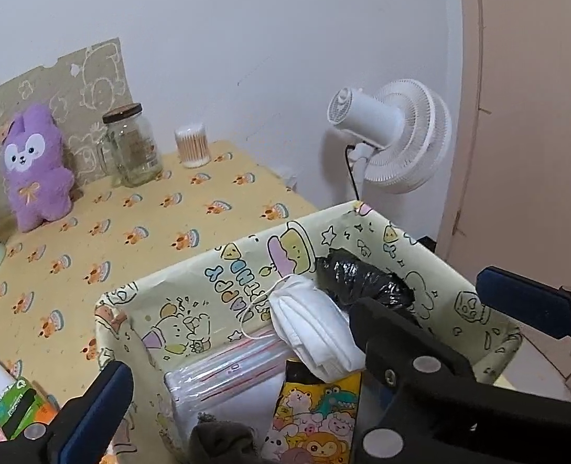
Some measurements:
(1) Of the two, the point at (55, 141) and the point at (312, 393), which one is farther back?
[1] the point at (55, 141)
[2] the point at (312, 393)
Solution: [1] the point at (55, 141)
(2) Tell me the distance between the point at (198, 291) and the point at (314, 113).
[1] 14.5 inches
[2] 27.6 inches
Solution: [2] 27.6 inches
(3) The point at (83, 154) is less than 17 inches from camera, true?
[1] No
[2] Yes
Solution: [1] No
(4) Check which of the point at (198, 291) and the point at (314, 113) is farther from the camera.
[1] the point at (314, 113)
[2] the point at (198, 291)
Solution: [1] the point at (314, 113)
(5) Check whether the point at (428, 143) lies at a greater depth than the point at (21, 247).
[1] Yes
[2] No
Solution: [1] Yes
